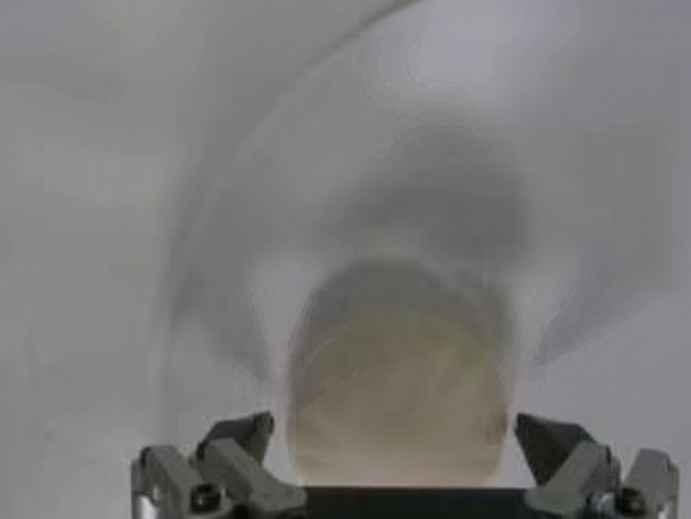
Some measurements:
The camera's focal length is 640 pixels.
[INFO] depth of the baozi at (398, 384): 26 centimeters
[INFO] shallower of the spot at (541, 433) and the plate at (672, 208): the spot at (541, 433)
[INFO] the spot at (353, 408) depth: 26 centimeters
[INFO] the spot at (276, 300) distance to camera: 25 centimeters
